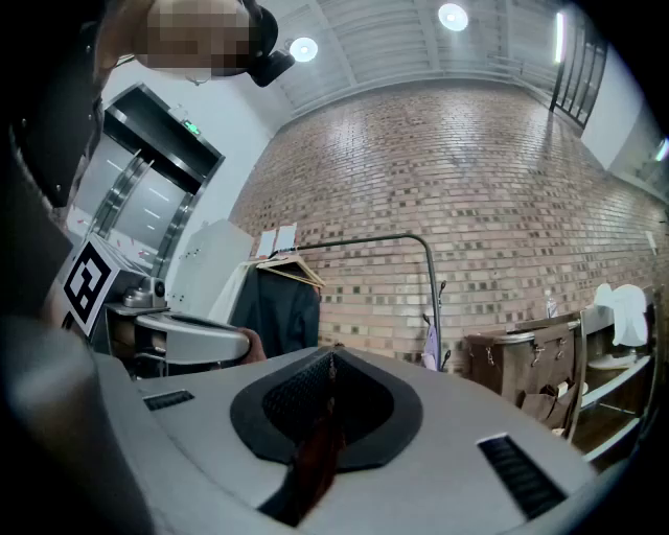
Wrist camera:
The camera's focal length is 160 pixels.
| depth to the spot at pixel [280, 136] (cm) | 270 |
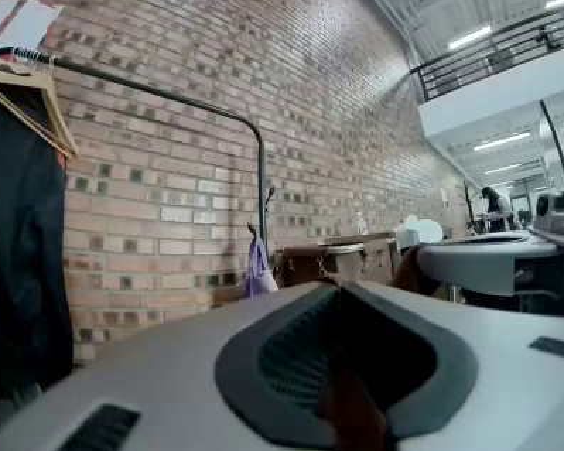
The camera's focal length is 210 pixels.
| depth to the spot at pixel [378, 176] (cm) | 165 |
